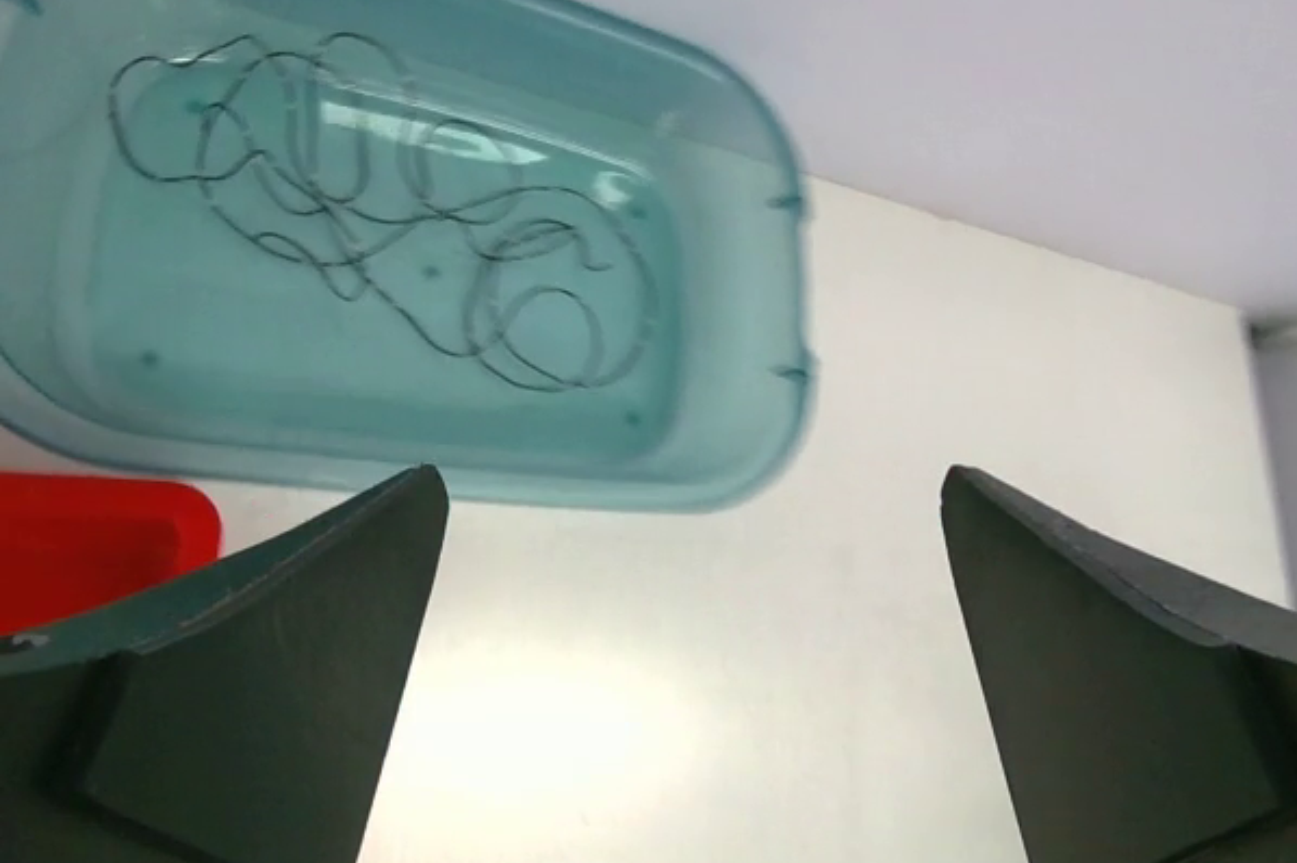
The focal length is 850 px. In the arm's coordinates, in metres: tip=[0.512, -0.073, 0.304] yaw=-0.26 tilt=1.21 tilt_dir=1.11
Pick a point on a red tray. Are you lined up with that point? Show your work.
Red tray: pixel (90, 543)
Where the gripper would land if lowered vertically: (401, 571)
Offset right in the picture ~ -0.120 m
Offset up in the picture ~ 0.004 m
Picture right, in the arm's axes = (cos(yaw), sin(yaw)) = (cos(-0.26), sin(-0.26)) = (0.966, -0.257)
Picture up, in the arm's axes = (-sin(yaw), cos(yaw)) = (0.257, 0.966)
Move = offset right * picture right + offset up * picture up = -0.120 * (0.966, -0.257) + 0.004 * (0.257, 0.966) = (-0.115, 0.035) m
Target = tip + move = (0.512, -0.073) + (-0.115, 0.035) = (0.397, -0.038) m
Distance to move = sqrt((-0.115)**2 + 0.035**2) = 0.120 m
Lined up (within 0.02 m)? 0.120 >= 0.02, so no
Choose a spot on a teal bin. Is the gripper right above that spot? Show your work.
Teal bin: pixel (363, 207)
Where the gripper would land if lowered vertically: (401, 571)
Offset right in the picture ~ -0.036 m
Offset up in the picture ~ 0.184 m
Picture right, in the arm's axes = (cos(yaw), sin(yaw)) = (cos(-0.26), sin(-0.26)) = (0.966, -0.257)
Picture up, in the arm's axes = (-sin(yaw), cos(yaw)) = (0.257, 0.966)
Move = offset right * picture right + offset up * picture up = -0.036 * (0.966, -0.257) + 0.184 * (0.257, 0.966) = (0.013, 0.187) m
Target = tip + move = (0.512, -0.073) + (0.013, 0.187) = (0.525, 0.114) m
Distance to move = sqrt(0.013**2 + 0.187**2) = 0.187 m
Lined up (within 0.02 m)? 0.187 >= 0.02, so no
